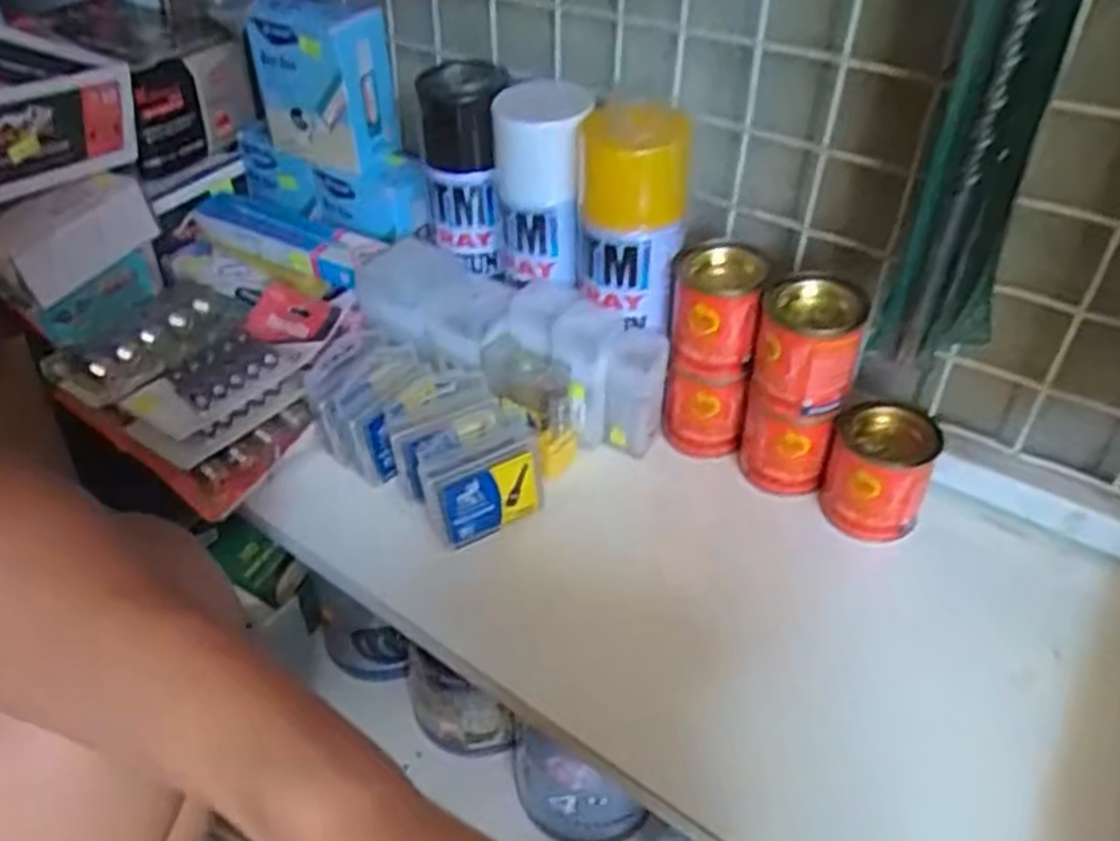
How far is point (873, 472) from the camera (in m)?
0.511
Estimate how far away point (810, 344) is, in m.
0.494
